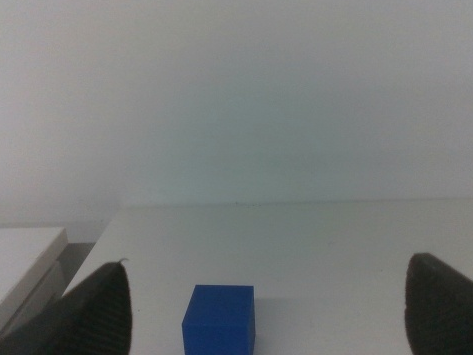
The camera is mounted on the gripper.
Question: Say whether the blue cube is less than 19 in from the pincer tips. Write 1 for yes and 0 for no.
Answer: 1

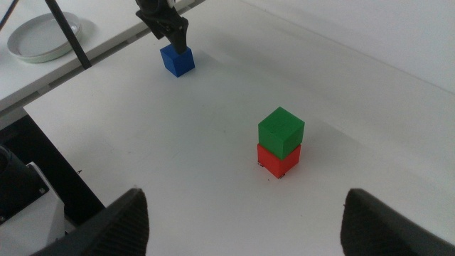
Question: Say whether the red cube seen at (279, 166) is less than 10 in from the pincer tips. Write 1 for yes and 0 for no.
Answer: 0

